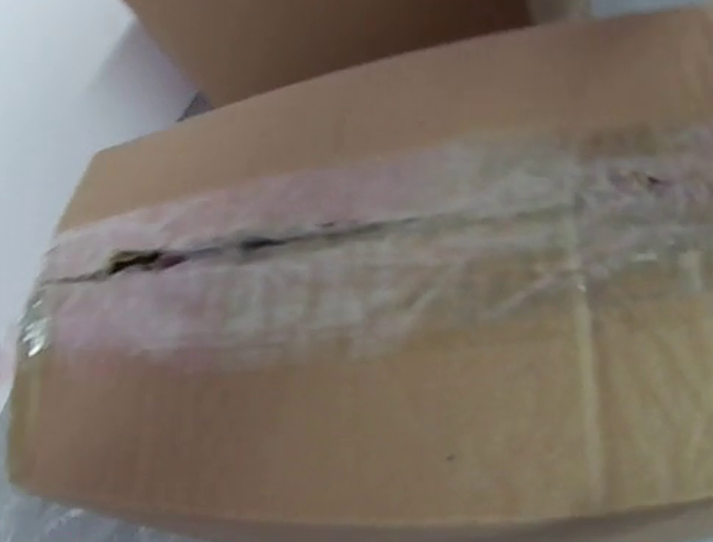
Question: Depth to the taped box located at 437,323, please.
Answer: The estimated depth of the taped box located at 437,323 from the camera is 5.2 inches.

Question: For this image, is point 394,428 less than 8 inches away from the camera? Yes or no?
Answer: yes

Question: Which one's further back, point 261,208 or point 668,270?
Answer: Of point 261,208 and point 668,270, the more distant from the viewpoint is point 261,208.

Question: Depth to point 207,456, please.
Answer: The range from the camera to point 207,456 is 5.5 inches.

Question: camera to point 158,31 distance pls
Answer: In this image, the depth of point 158,31 is roughly 13.1 inches.

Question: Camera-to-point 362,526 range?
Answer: Along the camera's viewing axis, point 362,526 is 4.7 inches out.

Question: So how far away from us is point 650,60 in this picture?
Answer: The depth of point 650,60 is 5.6 inches.

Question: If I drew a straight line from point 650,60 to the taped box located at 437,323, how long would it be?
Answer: Measured in 3D, the distance from point 650,60 to the taped box located at 437,323 is 3.6 inches.

